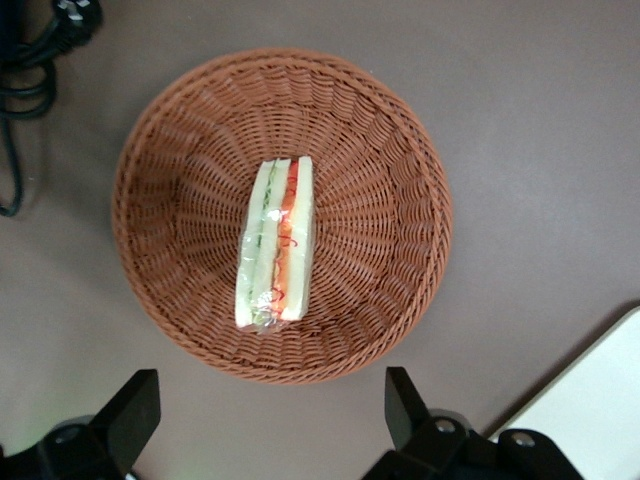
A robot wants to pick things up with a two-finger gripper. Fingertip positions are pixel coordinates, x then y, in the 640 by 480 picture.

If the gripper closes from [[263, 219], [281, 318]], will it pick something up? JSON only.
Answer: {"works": false, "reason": "slips"}

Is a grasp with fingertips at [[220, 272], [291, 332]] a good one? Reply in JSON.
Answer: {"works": true}

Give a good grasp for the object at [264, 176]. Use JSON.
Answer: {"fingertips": [[222, 274], [324, 267]]}

